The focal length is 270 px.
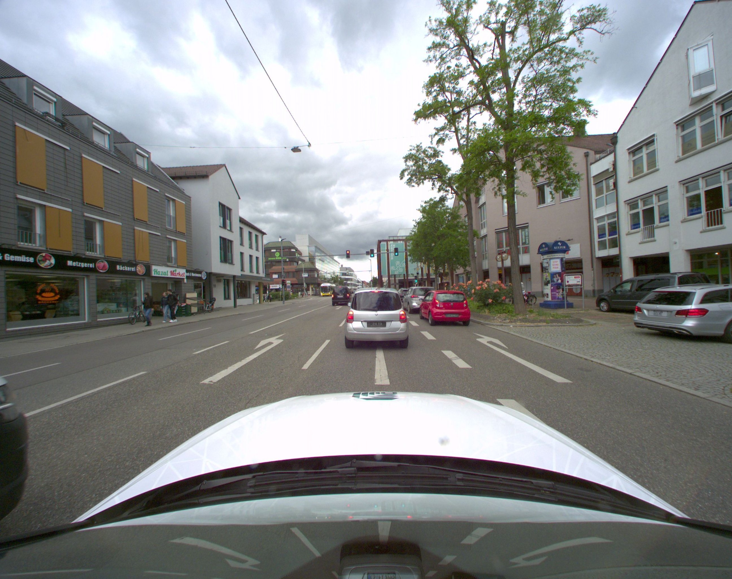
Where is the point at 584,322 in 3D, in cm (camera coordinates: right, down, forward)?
(817, 130, 1051)

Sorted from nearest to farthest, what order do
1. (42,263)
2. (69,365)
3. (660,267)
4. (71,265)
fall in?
(69,365) < (42,263) < (71,265) < (660,267)

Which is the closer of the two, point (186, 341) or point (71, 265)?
point (186, 341)

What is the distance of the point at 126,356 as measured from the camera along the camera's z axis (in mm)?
6727

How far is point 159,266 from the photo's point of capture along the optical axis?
692 inches

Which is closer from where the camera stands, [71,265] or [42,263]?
[42,263]

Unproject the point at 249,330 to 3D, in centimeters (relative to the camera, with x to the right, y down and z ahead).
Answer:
(-466, 161, 1051)

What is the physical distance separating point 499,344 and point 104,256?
1868 centimetres

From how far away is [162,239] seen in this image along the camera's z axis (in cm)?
1801

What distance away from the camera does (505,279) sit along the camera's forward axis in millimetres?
20154

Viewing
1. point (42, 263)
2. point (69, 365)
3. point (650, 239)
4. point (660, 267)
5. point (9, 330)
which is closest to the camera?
point (69, 365)

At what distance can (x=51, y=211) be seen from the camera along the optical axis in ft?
38.7

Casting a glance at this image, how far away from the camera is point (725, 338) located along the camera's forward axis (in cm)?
702

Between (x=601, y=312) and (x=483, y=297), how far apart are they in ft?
19.4

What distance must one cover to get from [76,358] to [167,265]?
13.3m

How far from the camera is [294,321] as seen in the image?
42.9 feet

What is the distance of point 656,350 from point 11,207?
69.9 ft

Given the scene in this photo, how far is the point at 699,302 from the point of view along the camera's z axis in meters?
7.22

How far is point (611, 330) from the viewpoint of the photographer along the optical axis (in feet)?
29.3

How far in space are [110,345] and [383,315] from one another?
907cm

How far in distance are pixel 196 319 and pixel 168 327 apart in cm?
329

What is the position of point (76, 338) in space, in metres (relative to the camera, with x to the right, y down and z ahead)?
(-11.31, 1.94, 10.53)

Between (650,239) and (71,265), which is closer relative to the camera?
(71,265)
